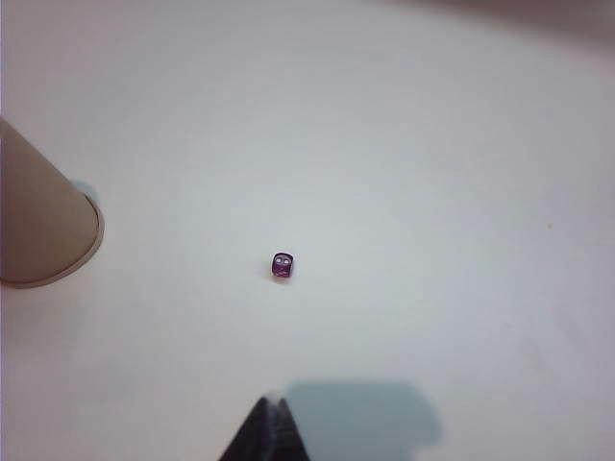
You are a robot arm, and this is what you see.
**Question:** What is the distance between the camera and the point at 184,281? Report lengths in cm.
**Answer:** 27.6 cm

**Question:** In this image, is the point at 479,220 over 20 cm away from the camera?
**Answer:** yes

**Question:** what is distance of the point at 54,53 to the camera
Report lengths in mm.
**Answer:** 374 mm

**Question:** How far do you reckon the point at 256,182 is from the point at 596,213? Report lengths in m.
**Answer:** 0.241 m

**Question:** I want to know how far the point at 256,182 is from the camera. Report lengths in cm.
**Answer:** 31.4 cm

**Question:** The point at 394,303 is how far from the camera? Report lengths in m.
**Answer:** 0.272 m

